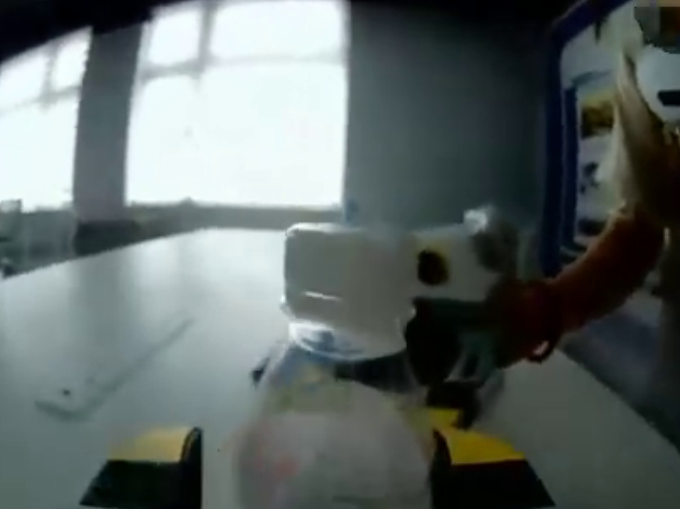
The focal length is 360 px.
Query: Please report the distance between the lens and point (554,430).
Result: 256 millimeters
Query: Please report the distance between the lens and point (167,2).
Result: 2278 millimeters
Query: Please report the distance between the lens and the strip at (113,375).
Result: 295 millimeters
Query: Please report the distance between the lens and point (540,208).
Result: 2424 millimeters
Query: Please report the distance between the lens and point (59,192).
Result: 2461 millimeters
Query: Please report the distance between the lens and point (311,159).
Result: 2477 millimeters
